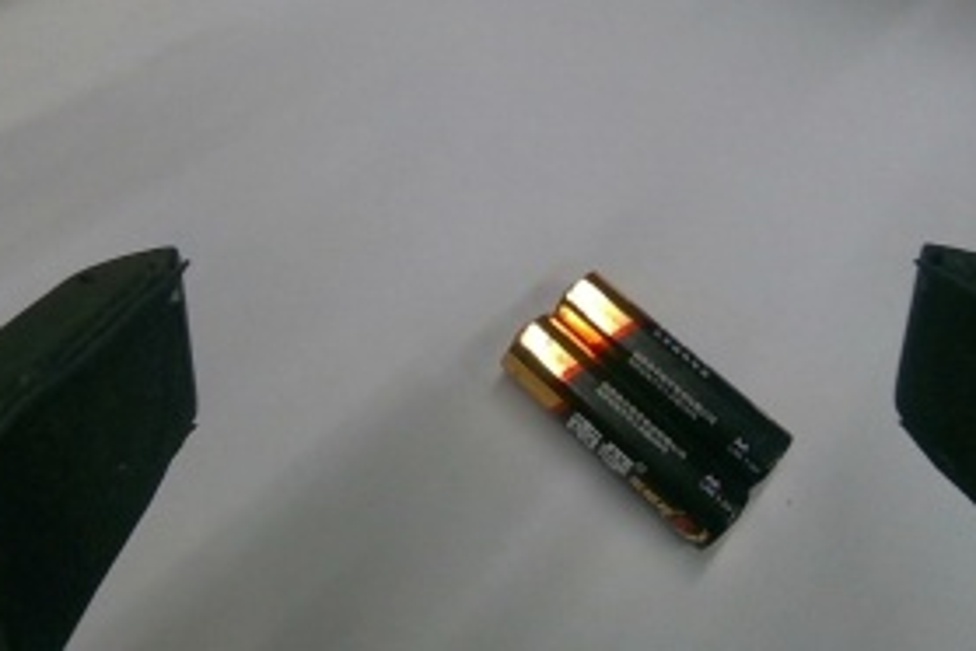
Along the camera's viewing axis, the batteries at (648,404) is 6 in out.
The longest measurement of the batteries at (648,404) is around 2 in.
